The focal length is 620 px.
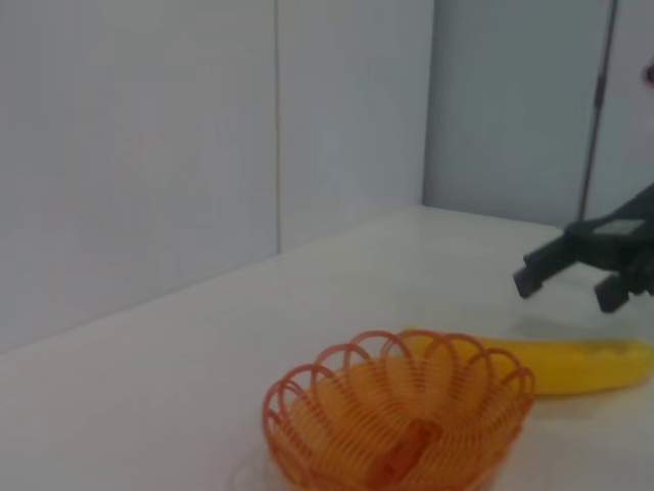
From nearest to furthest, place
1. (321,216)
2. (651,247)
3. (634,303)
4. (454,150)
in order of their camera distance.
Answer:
(651,247), (634,303), (321,216), (454,150)

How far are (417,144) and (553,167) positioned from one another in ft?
0.644

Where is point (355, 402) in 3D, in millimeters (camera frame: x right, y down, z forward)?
(21, 91, 369)

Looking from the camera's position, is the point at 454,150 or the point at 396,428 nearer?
the point at 396,428

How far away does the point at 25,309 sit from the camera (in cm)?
48.1

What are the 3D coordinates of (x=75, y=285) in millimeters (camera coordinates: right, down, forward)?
(-200, 31, 511)

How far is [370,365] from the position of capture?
390 mm

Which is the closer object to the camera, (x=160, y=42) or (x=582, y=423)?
(x=582, y=423)

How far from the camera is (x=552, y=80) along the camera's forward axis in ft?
2.794

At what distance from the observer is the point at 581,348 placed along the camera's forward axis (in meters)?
0.438

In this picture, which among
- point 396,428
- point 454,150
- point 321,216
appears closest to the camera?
point 396,428

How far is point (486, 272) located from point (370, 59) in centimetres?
30.9

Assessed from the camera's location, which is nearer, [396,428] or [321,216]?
[396,428]

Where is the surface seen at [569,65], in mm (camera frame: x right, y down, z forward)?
(331, -242, 835)

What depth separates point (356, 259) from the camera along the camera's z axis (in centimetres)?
71.8

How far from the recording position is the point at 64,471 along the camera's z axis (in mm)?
346

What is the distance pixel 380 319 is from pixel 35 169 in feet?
0.993

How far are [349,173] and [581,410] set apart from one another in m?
0.464

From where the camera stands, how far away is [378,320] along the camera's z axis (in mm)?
549

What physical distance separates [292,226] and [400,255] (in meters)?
0.132

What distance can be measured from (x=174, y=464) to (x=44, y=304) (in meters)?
0.210

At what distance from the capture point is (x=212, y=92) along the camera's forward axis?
581 mm

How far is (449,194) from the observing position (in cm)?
98.1
